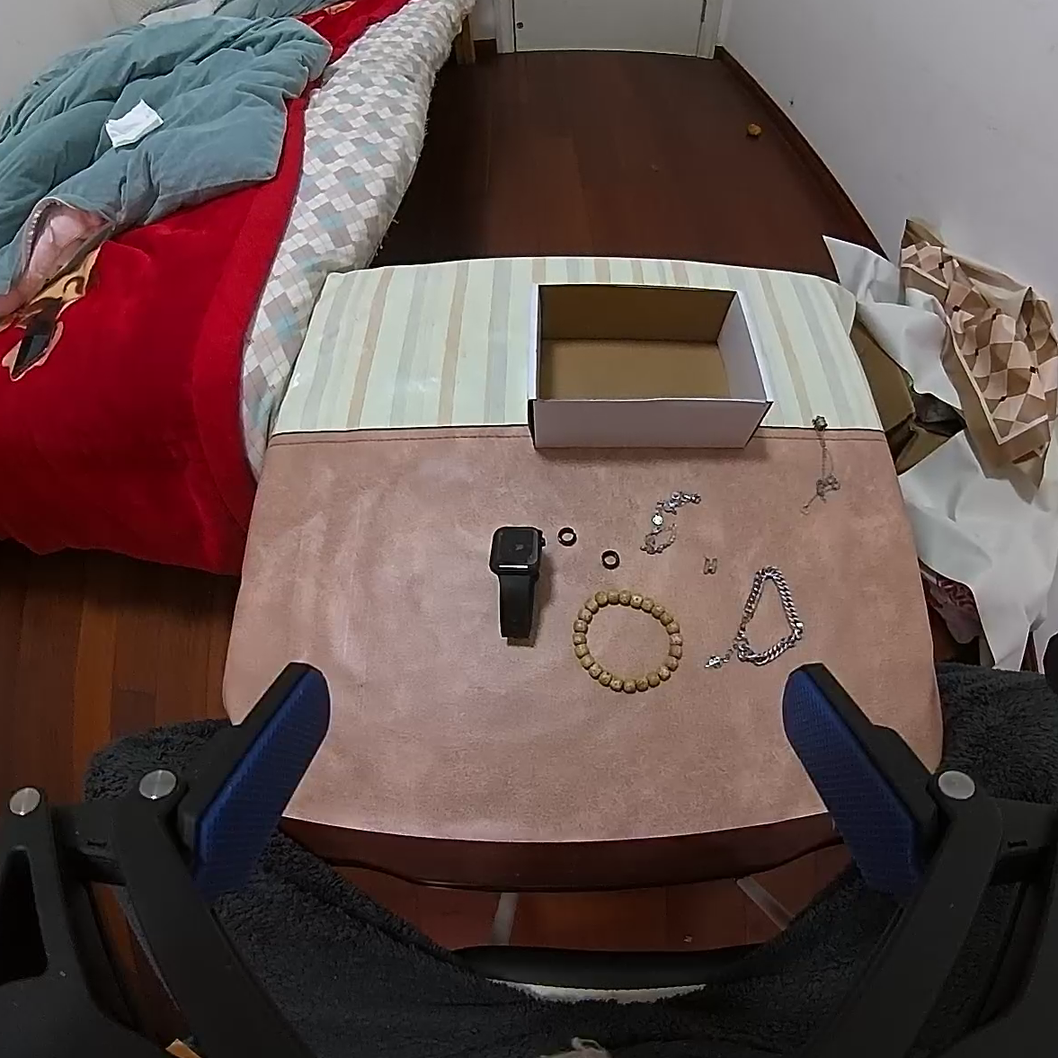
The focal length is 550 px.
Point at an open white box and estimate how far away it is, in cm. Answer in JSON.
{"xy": [644, 422], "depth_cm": 42.0}
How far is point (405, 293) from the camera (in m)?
0.526
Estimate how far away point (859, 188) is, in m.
1.145
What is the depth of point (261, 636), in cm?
38.4
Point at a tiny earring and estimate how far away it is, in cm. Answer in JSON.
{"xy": [712, 564], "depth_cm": 40.7}
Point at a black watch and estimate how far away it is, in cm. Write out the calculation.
Pixel: (516, 575)
Opposite edges: (504, 637), (520, 526)
Apparent size = sqrt((520 - 504)^2 + (637 - 526)^2) = 112 px
True size ≈ 7.7 cm
Distance = focal length * true size / apparent size = 550 * 7.7 / 112 = 37.8 cm
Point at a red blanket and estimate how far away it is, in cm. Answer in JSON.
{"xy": [128, 400], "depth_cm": 42.8}
